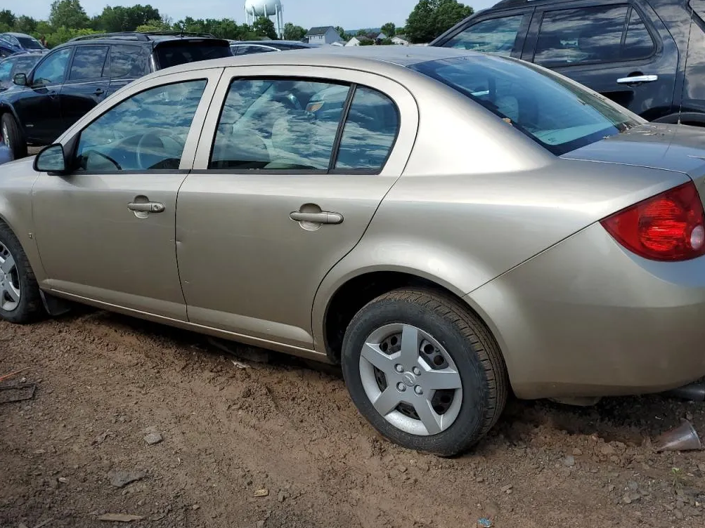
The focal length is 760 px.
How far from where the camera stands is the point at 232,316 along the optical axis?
11.8 ft

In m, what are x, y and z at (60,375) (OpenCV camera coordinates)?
(-1.58, 0.61, 4.08)

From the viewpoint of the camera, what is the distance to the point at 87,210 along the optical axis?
401 centimetres

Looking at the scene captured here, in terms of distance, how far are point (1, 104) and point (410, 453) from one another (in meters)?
10.3

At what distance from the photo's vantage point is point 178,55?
29.9ft

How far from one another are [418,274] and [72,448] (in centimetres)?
173

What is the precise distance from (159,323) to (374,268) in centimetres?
180

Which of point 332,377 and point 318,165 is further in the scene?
point 332,377

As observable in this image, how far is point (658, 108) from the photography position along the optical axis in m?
5.73

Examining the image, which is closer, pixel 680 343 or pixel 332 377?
pixel 680 343

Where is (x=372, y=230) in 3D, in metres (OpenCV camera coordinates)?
(0.08, -0.13, 2.96)

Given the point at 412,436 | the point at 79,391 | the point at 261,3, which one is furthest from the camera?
the point at 261,3

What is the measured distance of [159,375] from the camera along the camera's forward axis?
4029 mm

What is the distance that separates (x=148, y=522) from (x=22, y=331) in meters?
2.38

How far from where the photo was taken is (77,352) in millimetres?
4390

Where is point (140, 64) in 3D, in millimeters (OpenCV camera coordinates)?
(-2551, -2402, 9030)

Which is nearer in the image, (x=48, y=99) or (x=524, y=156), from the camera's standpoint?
(x=524, y=156)

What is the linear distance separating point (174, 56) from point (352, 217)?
6853 millimetres

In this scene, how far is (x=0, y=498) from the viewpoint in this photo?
294cm

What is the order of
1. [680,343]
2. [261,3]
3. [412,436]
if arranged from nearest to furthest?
[680,343] → [412,436] → [261,3]

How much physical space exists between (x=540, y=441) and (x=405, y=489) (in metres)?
0.66

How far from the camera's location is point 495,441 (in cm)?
322

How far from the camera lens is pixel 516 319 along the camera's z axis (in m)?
2.72
